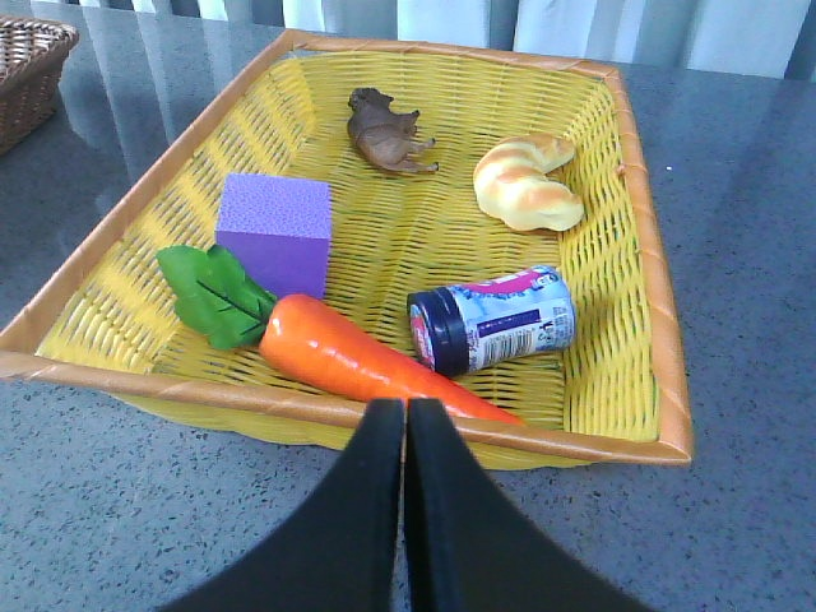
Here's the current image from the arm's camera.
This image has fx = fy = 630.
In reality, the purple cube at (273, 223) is 5.9 centimetres wide.
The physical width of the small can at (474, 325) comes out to 4.1 centimetres.
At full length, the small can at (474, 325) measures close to 8.6 centimetres.
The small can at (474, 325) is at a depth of 31.5 centimetres.
